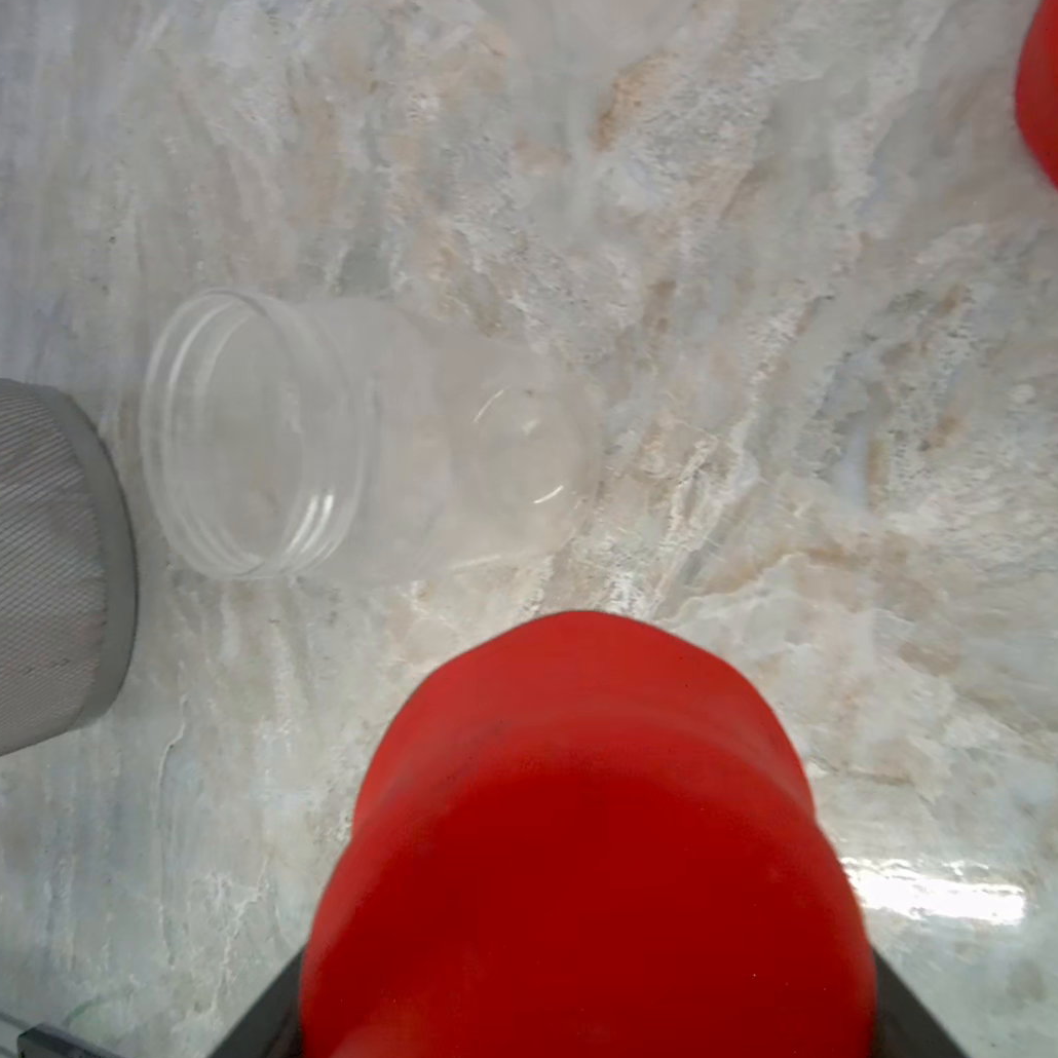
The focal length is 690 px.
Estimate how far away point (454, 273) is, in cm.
27.9
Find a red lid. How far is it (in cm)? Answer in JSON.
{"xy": [584, 895], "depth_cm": 7.3}
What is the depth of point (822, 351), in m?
0.214
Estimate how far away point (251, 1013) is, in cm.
7.7
